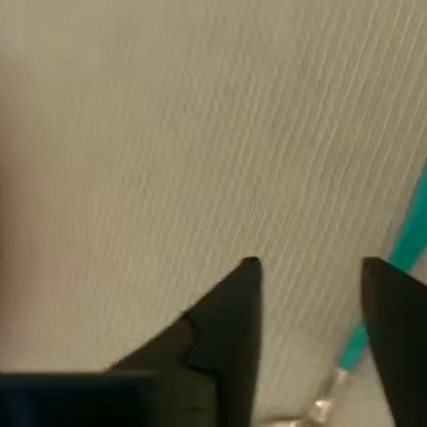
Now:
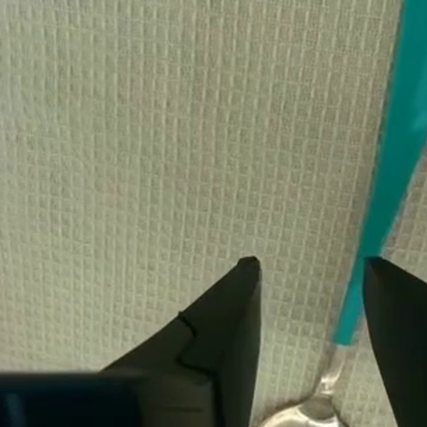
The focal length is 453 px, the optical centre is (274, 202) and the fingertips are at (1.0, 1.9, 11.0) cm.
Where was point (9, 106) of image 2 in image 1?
[135, 112]
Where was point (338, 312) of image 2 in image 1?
[344, 338]
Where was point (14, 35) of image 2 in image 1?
[155, 62]
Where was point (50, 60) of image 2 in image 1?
[174, 85]
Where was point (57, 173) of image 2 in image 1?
[154, 170]
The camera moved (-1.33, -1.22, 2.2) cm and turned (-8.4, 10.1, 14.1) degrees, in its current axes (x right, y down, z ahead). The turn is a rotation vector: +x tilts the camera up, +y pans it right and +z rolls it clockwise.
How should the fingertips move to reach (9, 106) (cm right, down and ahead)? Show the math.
In image 1: (135, 112)
Lens distortion: small
Without the rotation = (135, 112) rotated by (8.4, -10.1, -14.1) degrees = (6, 83)
Parallax in y = 83 - 106 = -23 px
Pixels from centre = 83 - 202 = -119 px
Depth = (focal length · move down - pixels from centre · move ahead) / parallax = (453 · (-1.22) - (-119) · 2.2) / (-23) = (-552.66 - (-261.8)) / (-23) = -290.86 / (-23) = 12.6 cm
Right of the camera = (x - centre x) · depth / focal length = (9 - 274) · 12.6 / 453 = -7.4 cm
Down from the camera = (y - centre y) · depth / focal length = (106 - 202) · 12.6 / 453 = -2.7 cm
From the fingertips = (right, down, depth) - fingertips = (-7.4, -2.7, 12.6) - (1.0, 1.9, 11.0) = (-8.4, -4.6, 1.6) cm
Between the fingers? no
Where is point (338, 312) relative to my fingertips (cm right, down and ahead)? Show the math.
In image 1: (344, 338)
Lens distortion: small
Without the rotation = (344, 338) rotated by (8.4, -10.1, -14.1) degrees = (285, 257)
Parallax in y = 257 - 312 = -55 px
Pixels from centre = 257 - 202 = 55 px
Depth = (focal length · move down - pixels from centre · move ahead) / parallax = (453 · (-1.22) - 55 · 2.2) / (-55) = (-552.66 - 121) / (-55) = -673.66 / (-55) = 12.2 cm
Right of the camera = (x - centre x) · depth / focal length = (338 - 274) · 12.2 / 453 = 1.7 cm
Down from the camera = (y - centre y) · depth / focal length = (312 - 202) · 12.2 / 453 = 3.0 cm
From the fingertips = (right, down, depth) - fingertips = (1.7, 3.0, 12.2) - (1.0, 1.9, 11.0) = (0.7, 1.1, 1.2) cm
Between the fingers? maybe
